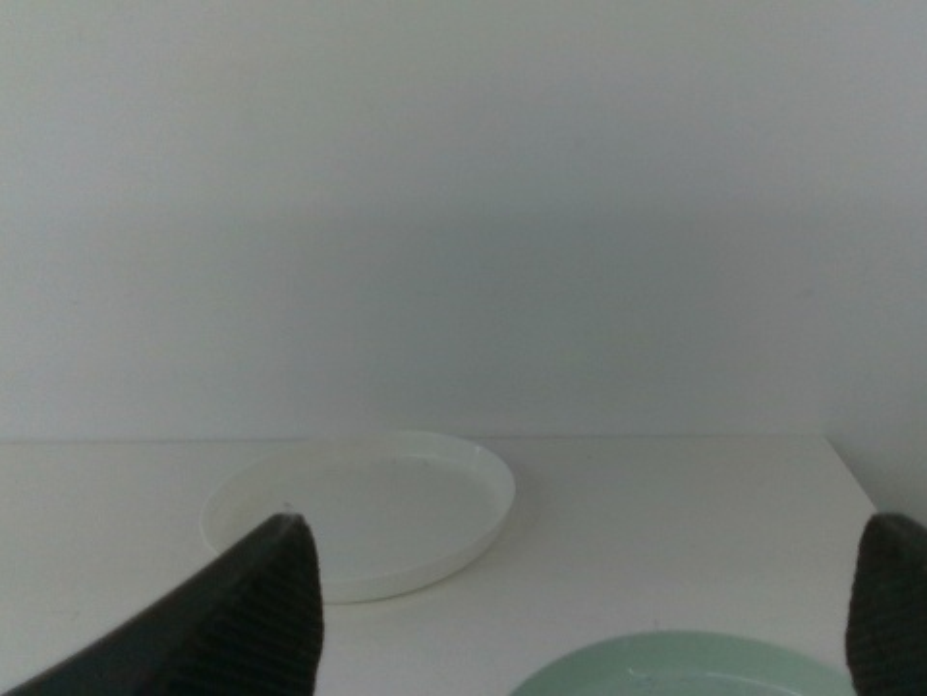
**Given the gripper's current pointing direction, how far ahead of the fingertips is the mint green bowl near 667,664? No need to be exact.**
About 10 inches

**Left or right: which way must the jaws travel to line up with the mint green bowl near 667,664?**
Right

